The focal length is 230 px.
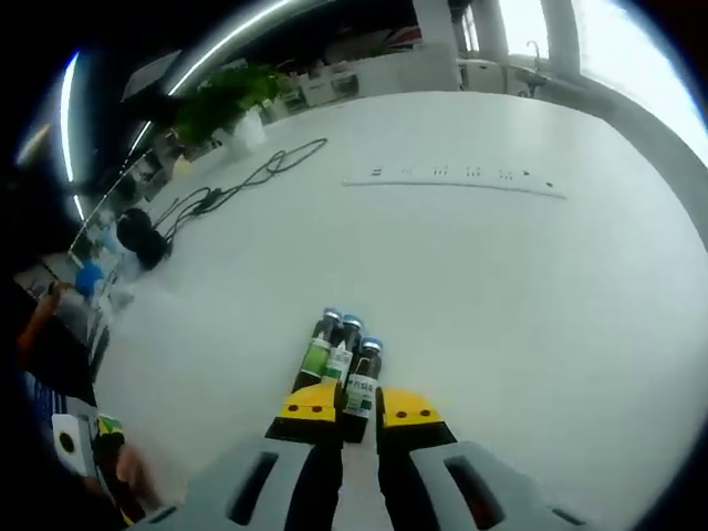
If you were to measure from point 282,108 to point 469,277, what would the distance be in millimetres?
4801

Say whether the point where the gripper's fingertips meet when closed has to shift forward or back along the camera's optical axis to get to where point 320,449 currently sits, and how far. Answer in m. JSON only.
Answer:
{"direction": "back", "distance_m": 0.072}

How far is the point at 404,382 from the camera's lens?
0.14 m

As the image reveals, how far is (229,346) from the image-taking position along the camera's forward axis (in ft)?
0.62

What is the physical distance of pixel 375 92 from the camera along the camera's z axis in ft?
2.68

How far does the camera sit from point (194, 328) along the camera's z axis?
0.706 ft

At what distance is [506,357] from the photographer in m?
0.13

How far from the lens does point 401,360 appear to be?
149mm

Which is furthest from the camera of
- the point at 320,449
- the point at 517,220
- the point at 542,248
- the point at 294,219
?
the point at 294,219

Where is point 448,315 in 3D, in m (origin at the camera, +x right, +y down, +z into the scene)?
(0.059, 0.031, 0.159)

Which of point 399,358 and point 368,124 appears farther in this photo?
point 368,124

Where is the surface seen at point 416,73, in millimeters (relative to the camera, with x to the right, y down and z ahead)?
(212, -839, 708)

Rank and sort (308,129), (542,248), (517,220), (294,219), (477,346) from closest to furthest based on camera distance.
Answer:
1. (477,346)
2. (542,248)
3. (517,220)
4. (294,219)
5. (308,129)

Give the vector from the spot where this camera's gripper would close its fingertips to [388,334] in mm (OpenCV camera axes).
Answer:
(5, -11, 34)

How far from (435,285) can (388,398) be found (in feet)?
0.35

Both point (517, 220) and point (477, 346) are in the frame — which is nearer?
point (477, 346)

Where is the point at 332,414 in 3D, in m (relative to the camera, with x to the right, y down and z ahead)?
(-0.013, 0.054, 0.076)

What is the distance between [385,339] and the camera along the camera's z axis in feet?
0.53

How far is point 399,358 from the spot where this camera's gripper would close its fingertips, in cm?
2.5

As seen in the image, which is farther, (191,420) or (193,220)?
(193,220)

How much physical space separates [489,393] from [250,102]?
730mm

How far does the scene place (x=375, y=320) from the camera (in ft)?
0.56

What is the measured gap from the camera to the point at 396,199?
0.25 m

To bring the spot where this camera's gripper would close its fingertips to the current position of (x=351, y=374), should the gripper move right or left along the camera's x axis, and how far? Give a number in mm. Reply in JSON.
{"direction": "left", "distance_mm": 21}

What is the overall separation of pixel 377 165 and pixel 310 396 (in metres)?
0.30

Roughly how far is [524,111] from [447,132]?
0.972ft

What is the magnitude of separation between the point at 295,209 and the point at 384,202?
120 mm
